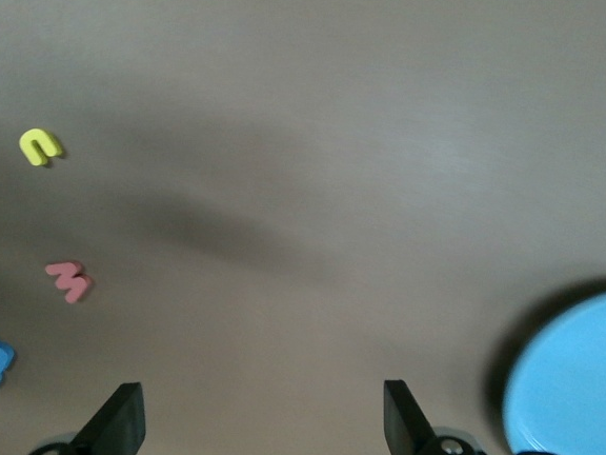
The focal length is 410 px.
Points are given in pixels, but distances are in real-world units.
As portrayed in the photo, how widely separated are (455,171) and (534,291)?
0.393 feet

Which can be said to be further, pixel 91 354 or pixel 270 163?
pixel 91 354

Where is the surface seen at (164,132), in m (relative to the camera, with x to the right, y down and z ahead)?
(-0.104, -0.072, 0.305)

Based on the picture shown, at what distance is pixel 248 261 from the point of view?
1.068 feet

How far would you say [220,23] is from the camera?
0.290 meters

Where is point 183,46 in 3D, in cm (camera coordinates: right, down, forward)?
(-8.6, -13.0, 29.3)

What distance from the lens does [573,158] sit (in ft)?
1.012

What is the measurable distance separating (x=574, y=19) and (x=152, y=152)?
316mm

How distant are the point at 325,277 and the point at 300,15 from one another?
0.194m

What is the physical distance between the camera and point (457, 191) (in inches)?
12.36

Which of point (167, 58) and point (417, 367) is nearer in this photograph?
point (167, 58)

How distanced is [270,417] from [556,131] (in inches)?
12.81

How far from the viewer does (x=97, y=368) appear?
346 millimetres

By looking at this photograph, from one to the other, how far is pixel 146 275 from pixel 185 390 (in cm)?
10.9

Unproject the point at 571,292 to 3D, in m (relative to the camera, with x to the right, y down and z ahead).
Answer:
(0.216, 0.052, 0.329)

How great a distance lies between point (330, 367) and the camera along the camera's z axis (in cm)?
34.4

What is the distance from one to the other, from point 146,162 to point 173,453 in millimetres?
263

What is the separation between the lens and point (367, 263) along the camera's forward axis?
32.6 centimetres

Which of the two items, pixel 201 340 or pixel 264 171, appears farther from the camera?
pixel 201 340

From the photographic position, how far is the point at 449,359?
0.342 m

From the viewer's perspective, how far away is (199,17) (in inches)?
11.36
